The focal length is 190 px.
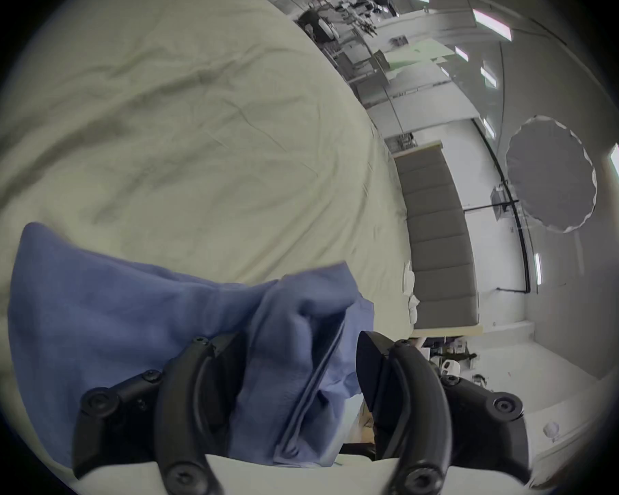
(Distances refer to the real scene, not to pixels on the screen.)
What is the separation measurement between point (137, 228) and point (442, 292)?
1110 millimetres

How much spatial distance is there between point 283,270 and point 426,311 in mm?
964

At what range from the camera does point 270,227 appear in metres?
0.196

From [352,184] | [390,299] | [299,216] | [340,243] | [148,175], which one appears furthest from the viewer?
[390,299]

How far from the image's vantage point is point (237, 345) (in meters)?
0.095

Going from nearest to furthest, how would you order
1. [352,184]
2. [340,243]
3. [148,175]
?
[148,175]
[340,243]
[352,184]

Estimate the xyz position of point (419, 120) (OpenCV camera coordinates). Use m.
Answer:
(1.579, -1.819, 2.106)

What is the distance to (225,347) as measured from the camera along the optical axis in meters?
0.084

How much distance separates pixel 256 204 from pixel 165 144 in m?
0.104

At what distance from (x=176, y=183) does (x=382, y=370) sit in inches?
7.10

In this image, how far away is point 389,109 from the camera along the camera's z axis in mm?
2480

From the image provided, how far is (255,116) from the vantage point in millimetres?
198

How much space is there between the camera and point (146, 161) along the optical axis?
0.100 meters

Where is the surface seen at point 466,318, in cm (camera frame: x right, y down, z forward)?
(77.8, 34.6, 71.6)

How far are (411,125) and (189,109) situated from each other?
3.032 metres

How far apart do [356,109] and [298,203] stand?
711mm

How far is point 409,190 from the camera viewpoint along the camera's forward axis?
1072 millimetres

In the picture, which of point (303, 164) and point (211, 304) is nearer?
point (211, 304)

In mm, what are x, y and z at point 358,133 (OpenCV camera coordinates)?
(166, -382, 569)

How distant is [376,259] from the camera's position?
1.561 ft

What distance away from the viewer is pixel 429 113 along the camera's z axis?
2005mm

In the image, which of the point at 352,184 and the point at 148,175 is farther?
the point at 352,184

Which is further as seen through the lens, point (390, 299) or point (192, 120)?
point (390, 299)
